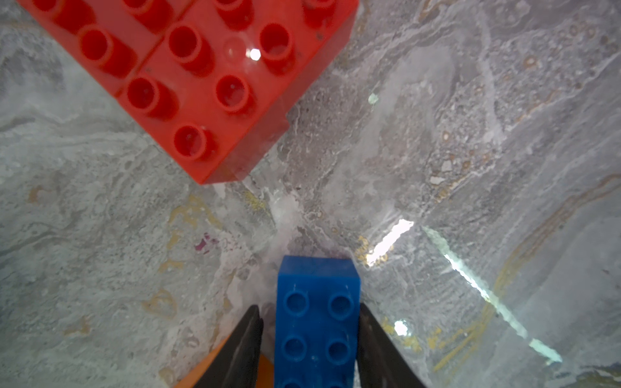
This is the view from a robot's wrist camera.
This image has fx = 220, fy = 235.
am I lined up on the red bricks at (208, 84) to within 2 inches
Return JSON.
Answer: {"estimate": false}
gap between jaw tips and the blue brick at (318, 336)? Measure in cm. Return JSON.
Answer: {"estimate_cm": 1.4}
